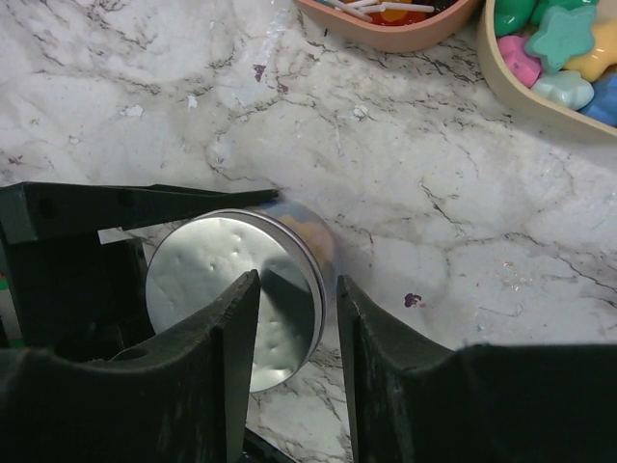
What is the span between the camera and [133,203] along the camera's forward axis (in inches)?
6.60

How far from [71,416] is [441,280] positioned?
7.41 inches

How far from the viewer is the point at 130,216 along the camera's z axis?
166 millimetres

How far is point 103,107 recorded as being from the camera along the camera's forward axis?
0.242m

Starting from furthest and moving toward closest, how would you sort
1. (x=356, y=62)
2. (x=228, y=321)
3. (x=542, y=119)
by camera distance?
1. (x=356, y=62)
2. (x=542, y=119)
3. (x=228, y=321)

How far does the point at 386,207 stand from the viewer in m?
0.204

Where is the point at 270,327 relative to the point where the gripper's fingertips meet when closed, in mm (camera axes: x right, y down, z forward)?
(-12, 20, 11)

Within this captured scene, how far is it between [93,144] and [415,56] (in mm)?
209

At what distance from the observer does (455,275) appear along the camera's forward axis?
0.200 metres

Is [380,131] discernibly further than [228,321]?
Yes

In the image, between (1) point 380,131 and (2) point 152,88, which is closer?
(1) point 380,131

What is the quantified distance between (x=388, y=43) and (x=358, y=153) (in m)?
0.056

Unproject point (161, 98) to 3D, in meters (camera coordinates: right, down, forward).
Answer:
(-0.092, -0.083, 0.230)

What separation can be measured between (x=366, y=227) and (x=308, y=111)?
0.071 meters

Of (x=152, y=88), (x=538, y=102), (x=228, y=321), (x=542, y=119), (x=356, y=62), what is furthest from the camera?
(x=152, y=88)

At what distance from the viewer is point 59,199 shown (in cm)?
14.1

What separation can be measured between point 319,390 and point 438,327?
8.4 centimetres

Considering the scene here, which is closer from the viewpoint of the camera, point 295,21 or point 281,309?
point 281,309

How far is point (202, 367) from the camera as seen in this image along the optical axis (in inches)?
2.95

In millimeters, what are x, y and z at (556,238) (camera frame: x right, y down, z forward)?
(120, 2, 183)

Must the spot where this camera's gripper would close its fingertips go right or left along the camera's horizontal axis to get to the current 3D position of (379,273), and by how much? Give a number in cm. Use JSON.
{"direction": "right", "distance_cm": 4.4}

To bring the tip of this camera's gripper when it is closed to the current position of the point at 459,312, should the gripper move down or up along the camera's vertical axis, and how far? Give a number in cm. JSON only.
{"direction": "down", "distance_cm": 2.2}

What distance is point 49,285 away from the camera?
0.482ft

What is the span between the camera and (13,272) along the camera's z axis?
134 millimetres

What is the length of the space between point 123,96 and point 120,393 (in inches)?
9.38

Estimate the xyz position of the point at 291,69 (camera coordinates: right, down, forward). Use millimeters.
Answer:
(-11, -89, 204)

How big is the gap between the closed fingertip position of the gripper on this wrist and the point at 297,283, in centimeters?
0.4
